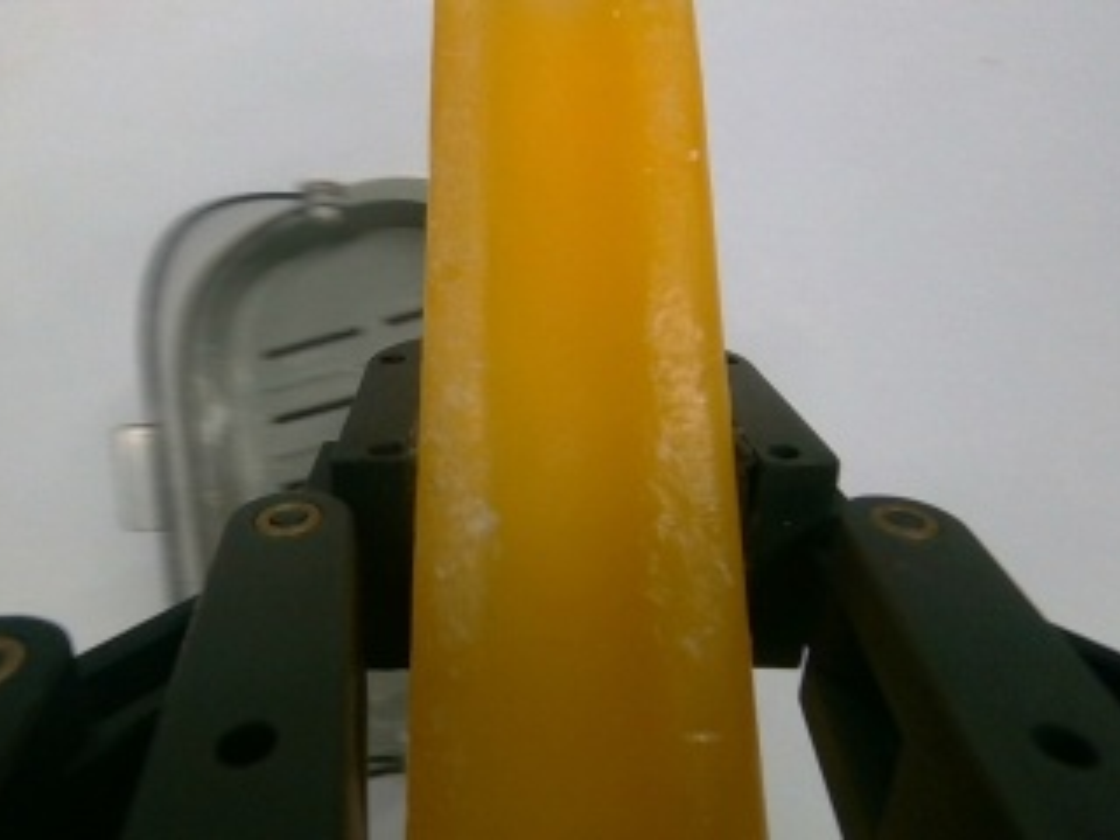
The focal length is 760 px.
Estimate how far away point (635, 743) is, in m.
0.07
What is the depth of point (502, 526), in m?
0.07
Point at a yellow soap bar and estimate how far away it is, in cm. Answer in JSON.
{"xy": [582, 712], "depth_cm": 6.9}
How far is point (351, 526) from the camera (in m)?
0.08
